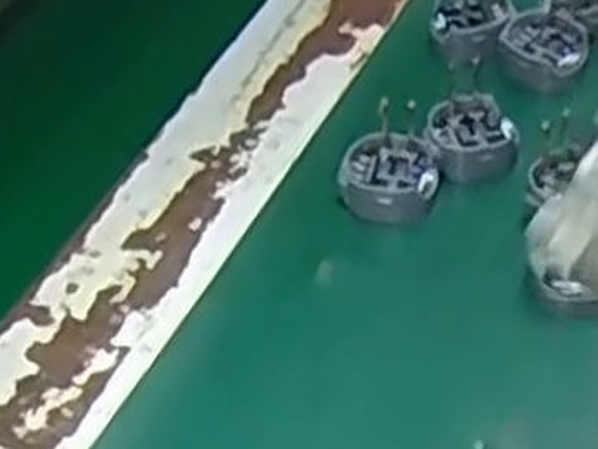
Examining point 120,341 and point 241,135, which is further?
point 241,135

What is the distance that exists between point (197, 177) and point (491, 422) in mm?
132

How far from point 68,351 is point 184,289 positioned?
36 mm

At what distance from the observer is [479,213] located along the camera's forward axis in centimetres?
36.2

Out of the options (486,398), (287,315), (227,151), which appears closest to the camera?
(486,398)

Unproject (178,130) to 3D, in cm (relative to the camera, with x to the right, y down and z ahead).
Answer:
(-3.9, -3.0, 40.5)

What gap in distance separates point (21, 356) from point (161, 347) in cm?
3.9

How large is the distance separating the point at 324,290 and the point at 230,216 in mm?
41

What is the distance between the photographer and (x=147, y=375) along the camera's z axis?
0.330m

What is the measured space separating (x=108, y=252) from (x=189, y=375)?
0.188ft

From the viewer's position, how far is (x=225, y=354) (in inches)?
13.13

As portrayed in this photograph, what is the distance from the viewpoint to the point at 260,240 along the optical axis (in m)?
0.363

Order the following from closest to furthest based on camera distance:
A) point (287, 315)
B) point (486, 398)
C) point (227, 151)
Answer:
point (486, 398) → point (287, 315) → point (227, 151)

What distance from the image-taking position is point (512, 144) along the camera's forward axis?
36.9 centimetres

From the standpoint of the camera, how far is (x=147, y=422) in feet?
1.049

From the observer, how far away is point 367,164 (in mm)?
369

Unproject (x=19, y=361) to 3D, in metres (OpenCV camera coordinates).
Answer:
(-0.076, 0.038, 0.341)

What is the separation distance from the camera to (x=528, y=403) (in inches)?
11.94

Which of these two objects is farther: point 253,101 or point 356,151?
point 253,101

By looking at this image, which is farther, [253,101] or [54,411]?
[253,101]

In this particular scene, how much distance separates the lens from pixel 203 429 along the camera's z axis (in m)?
0.317

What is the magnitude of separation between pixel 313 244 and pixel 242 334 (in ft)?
0.127

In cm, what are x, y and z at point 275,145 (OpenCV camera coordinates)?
(-0.7, -2.5, 39.1)
